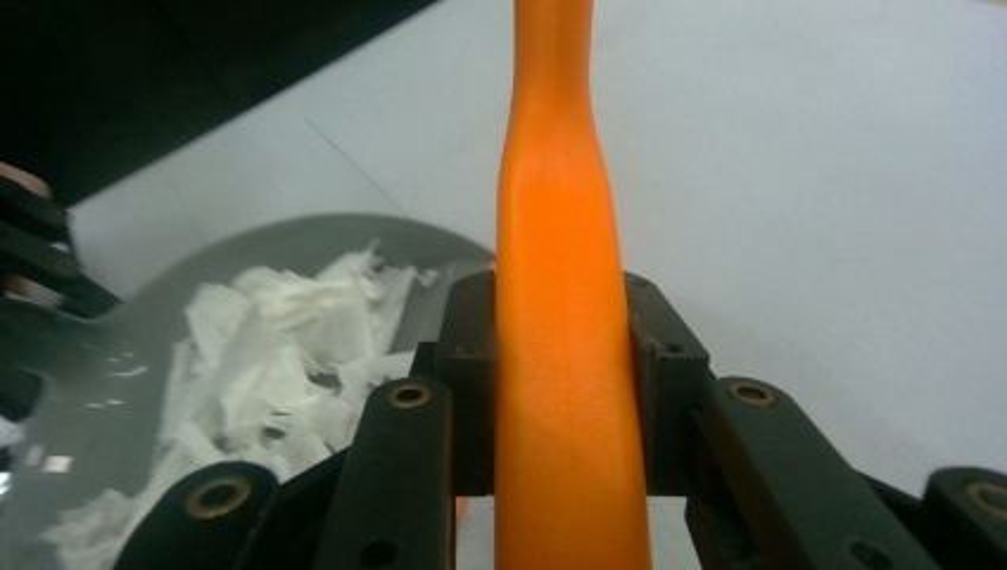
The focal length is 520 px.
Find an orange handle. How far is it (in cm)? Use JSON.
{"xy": [571, 492], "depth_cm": 7.3}
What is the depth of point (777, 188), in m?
0.221
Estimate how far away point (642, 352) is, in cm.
8.1
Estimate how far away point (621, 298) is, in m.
0.091
